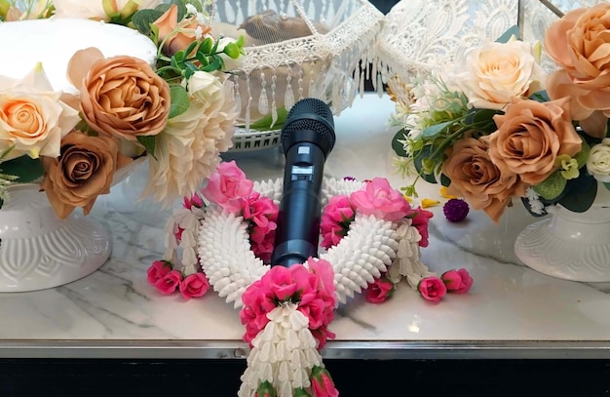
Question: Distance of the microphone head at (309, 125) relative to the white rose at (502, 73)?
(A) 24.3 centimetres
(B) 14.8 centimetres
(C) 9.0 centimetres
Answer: (A) 24.3 centimetres

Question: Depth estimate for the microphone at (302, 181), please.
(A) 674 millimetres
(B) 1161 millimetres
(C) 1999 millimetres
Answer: (B) 1161 millimetres

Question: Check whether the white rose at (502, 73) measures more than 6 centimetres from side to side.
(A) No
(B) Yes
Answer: (B) Yes

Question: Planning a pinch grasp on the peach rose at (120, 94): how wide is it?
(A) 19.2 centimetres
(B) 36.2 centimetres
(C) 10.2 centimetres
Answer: (C) 10.2 centimetres

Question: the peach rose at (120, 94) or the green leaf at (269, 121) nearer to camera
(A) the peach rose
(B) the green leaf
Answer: (A) the peach rose

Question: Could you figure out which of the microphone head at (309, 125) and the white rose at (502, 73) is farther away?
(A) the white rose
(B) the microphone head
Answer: (B) the microphone head

